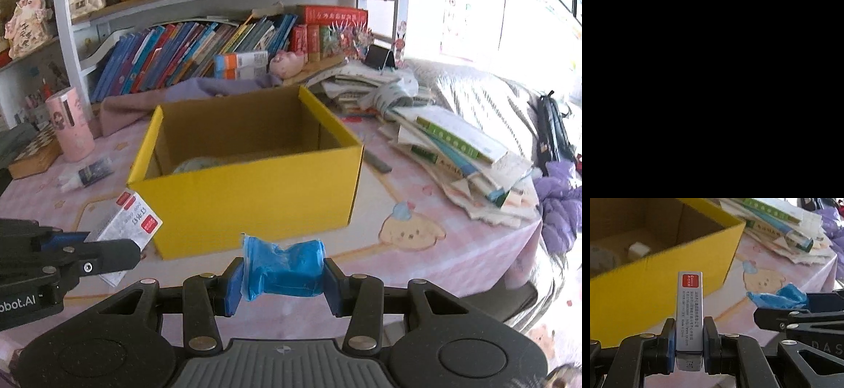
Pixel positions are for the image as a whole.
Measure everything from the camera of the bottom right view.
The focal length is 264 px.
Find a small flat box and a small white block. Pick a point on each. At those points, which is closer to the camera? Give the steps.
Small flat box: at (689, 311), depth ≈ 13.7 cm
Small white block: at (637, 250), depth ≈ 40.9 cm
Comparison: 13.7 < 40.9
Closer to the camera: small flat box
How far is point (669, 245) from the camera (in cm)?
48.2
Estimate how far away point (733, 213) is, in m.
0.583
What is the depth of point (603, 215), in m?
0.429
